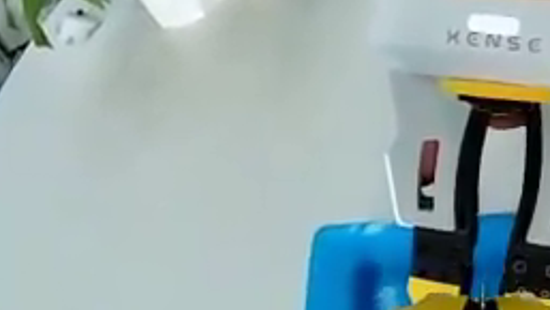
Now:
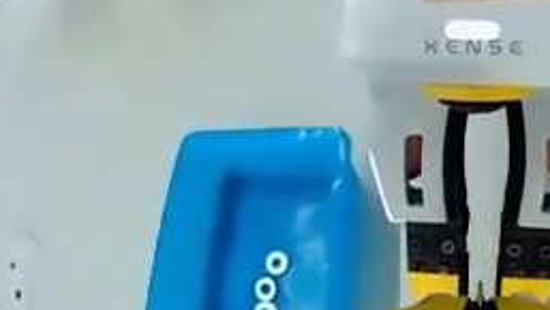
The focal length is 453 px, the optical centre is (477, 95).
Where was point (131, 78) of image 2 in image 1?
[210, 148]
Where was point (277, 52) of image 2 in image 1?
[389, 118]
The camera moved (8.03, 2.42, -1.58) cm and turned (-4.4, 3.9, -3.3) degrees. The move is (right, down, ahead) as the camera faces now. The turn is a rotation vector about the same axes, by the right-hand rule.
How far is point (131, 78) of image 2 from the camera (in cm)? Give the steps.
In image 1: (210, 148)
Lens distortion: too large to triangulate
Depth by eye ≈ 35.4 cm
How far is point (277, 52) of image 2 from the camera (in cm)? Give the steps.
In image 1: (389, 118)
Lens distortion: too large to triangulate
Depth by eye ≈ 36.6 cm
